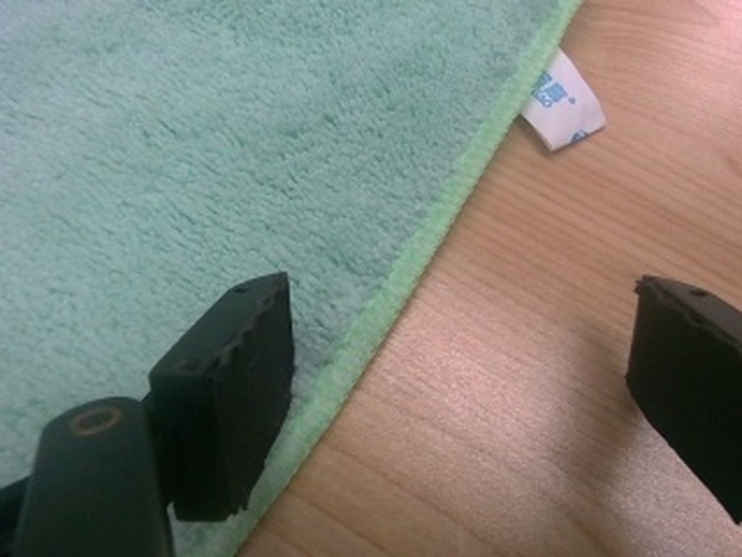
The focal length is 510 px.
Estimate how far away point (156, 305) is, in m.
0.095
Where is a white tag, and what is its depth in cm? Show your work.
Pixel: (564, 114)
Endpoints: (540, 79), (583, 137)
Span in the image = sqrt((583 - 540)**2 + (137 - 79)**2) = 72 px
Physical span ~ 2.0 cm
Distance from the camera = focal length * physical span / span in the image = 510 * 2.0 / 72 = 14.2 cm
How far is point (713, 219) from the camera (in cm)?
12.4
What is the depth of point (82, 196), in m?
0.104
